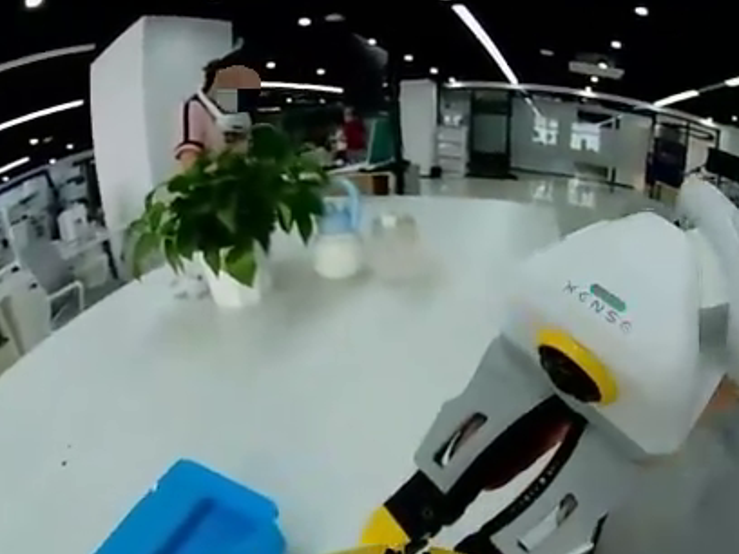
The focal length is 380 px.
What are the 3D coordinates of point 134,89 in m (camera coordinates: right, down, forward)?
(-1.782, -1.529, 2.259)

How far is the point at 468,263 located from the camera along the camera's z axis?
842mm

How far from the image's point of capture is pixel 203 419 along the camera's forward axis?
1.384 feet

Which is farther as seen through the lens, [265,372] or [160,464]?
[265,372]

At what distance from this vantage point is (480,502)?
284 mm

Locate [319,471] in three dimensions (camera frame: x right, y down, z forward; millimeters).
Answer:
(-53, 187, 336)

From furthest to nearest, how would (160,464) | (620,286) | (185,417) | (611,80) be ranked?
1. (611,80)
2. (185,417)
3. (160,464)
4. (620,286)

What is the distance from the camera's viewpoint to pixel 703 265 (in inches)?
2.60

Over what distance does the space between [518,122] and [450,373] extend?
242.53 inches

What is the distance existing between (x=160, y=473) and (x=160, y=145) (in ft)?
9.374

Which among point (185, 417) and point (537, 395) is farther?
point (185, 417)

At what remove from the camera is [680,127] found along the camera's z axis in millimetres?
4188

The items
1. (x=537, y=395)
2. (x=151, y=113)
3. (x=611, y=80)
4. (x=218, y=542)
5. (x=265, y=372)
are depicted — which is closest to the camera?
(x=537, y=395)

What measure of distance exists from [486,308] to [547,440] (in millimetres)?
509

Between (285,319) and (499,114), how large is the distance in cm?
606.8

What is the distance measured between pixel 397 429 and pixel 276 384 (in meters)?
0.182

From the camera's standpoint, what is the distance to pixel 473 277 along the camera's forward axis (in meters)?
0.759

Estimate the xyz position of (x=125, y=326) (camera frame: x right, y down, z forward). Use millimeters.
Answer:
(-534, 77, 707)

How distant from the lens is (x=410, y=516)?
12.9 cm

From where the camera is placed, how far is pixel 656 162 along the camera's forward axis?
437.8cm

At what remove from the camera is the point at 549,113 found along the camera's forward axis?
17.299ft

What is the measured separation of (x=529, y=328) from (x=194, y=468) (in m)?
0.324

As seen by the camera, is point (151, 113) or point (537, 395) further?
point (151, 113)
